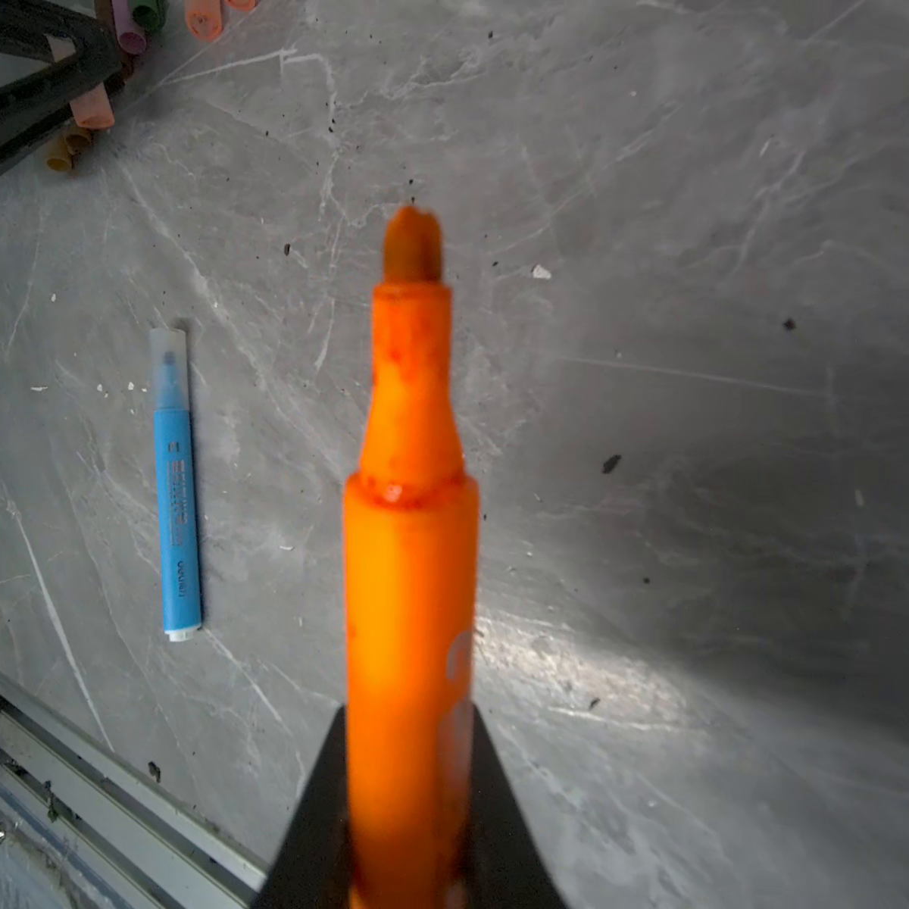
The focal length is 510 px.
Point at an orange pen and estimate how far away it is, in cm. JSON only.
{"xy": [412, 497], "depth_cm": 5.3}
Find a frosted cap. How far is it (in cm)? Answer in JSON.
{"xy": [165, 338], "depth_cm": 23.7}
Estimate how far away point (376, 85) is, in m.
0.195
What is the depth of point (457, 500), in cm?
5.4
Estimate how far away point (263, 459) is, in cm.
21.9
